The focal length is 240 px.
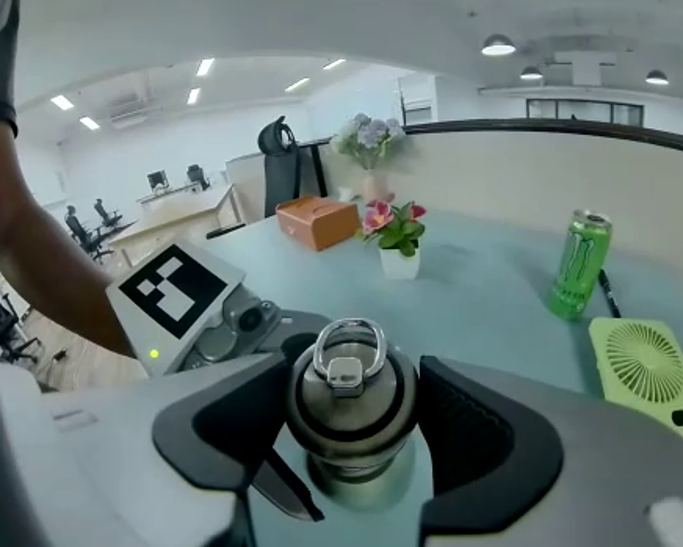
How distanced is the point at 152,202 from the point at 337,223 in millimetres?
5641

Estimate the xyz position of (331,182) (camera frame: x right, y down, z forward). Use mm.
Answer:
(-50, -416, 1027)

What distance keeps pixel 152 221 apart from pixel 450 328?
1.87 meters

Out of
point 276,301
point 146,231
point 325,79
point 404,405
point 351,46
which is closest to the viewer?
point 404,405

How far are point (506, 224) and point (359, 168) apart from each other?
1.863ft

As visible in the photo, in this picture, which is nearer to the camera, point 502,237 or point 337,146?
point 502,237

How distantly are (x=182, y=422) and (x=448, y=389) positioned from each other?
0.09 meters

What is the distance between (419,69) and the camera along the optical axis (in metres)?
3.26

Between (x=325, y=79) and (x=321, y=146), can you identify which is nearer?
(x=321, y=146)

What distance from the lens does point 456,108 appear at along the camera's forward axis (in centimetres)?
435.2

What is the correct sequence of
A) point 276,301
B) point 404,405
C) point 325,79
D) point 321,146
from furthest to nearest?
point 325,79 → point 321,146 → point 276,301 → point 404,405

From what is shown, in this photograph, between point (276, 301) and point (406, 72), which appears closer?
point (276, 301)

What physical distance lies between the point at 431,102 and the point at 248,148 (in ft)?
15.98

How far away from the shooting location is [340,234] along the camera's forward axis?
1.945 feet

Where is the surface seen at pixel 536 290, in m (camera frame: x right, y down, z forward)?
(0.326, 0.038, 0.326)

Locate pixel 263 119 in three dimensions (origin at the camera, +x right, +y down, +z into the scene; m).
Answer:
(-2.240, -4.215, 5.606)

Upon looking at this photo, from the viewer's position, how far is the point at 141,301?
12.0 centimetres

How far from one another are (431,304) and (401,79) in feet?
19.48

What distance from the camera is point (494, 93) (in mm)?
4359

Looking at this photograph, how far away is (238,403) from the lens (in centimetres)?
7.5

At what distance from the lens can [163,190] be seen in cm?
433.4

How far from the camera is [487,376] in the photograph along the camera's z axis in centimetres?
7.7

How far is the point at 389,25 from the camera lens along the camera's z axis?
2.30 meters
